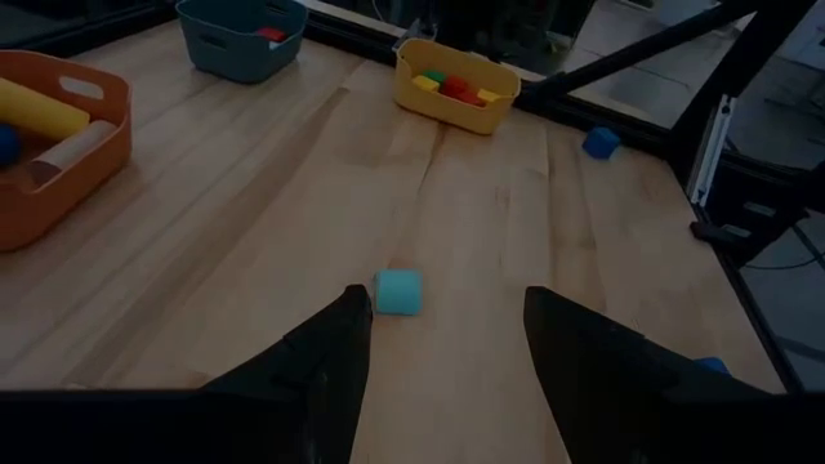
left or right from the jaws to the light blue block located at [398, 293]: Left.
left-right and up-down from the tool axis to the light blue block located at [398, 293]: Left by 2 centimetres / down by 8 centimetres.
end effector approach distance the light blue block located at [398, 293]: 16 centimetres.
